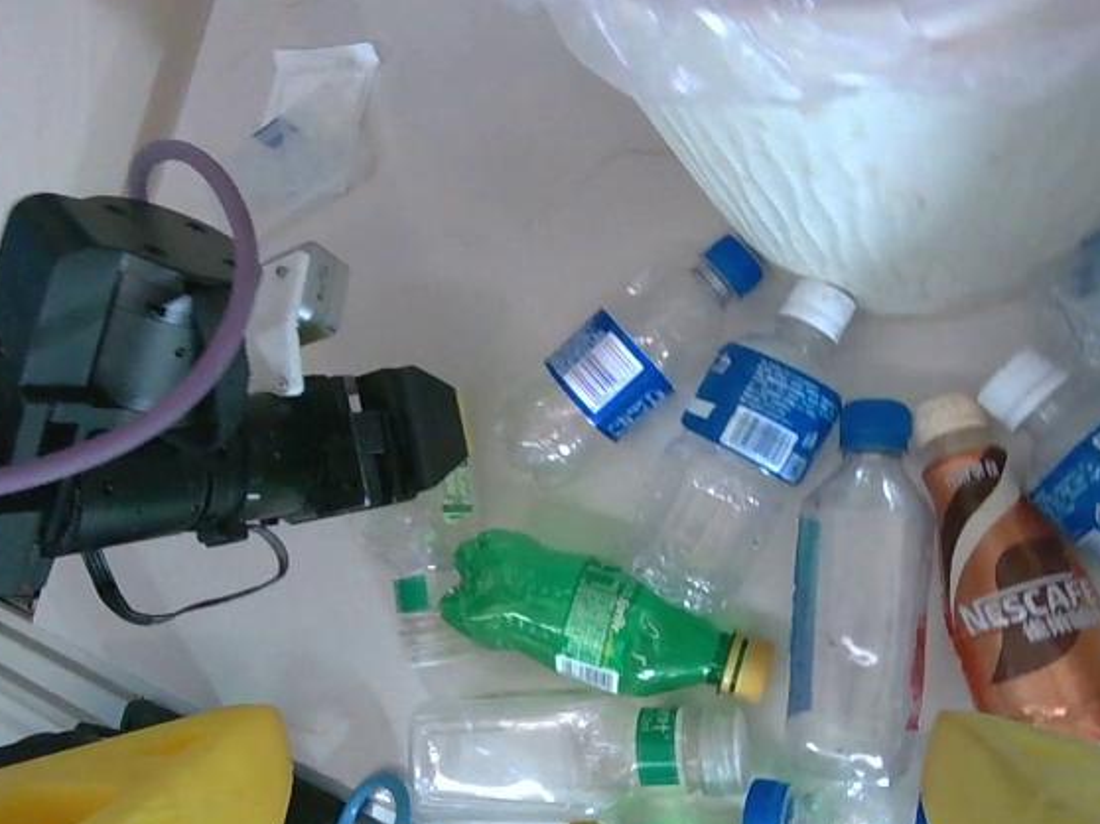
Operator: Which object is smaller, the white cap seen at (1020, 387) or the green bottle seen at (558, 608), in terms of real physical size? Return JSON.
Robot: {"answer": "white cap"}
Operator: Should the green bottle go down or up in the frame in order to reach the white cap seen at (1020, 387)? Return JSON.
Robot: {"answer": "up"}
Operator: Going by the image alone, is the white cap seen at (1020, 387) on the right or the left of the green bottle? Return JSON.
Robot: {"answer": "right"}
